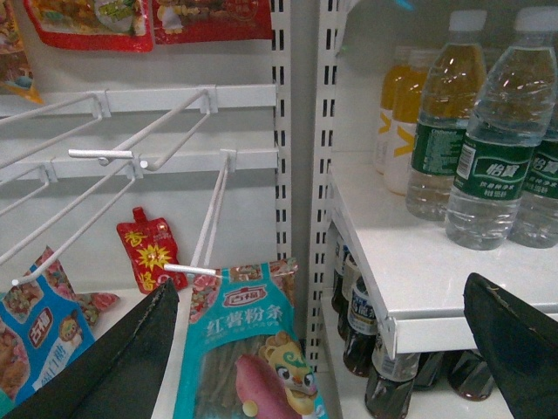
<question>Please give distance of the teal sweet-potato noodle bag at [248, 350] from the small red pouch at [150, 249]. Use cm.</question>
<answer>Around 27.2 centimetres.</answer>
<question>Please give distance of point [448, 387] from point [536, 200]. Use cm.</question>
<answer>Around 34.6 centimetres.</answer>
<question>Please give distance of point [395, 86] from point [397, 210]. Use cm.</question>
<answer>Around 16.6 centimetres.</answer>
<question>Please give distance of point [515, 262] from point [258, 323]. Use cm.</question>
<answer>Around 35.1 centimetres.</answer>
<question>Is the small red pouch at [150, 249] or is the teal sweet-potato noodle bag at [248, 350] the farther one from the camera?</question>
<answer>The small red pouch.</answer>
<question>In this image, is point [397, 210] over 110 centimetres away from the camera?</question>
<answer>No.</answer>
<question>Tell which is farther away: point [395, 86] or point [448, 387].</question>
<answer>Point [448, 387].</answer>
<question>between point [398, 369] and point [258, 323] which is further from camera</question>
<answer>Point [258, 323].</answer>
